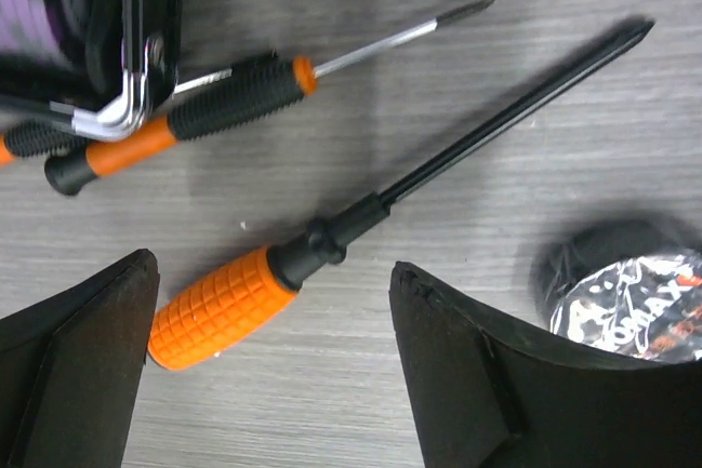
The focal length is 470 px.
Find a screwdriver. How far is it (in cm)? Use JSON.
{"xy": [249, 95], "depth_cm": 13.2}
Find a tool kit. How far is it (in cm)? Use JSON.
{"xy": [28, 30], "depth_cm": 9.6}
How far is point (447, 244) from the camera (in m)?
0.16
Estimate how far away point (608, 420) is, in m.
0.05
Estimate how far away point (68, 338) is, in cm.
8.5
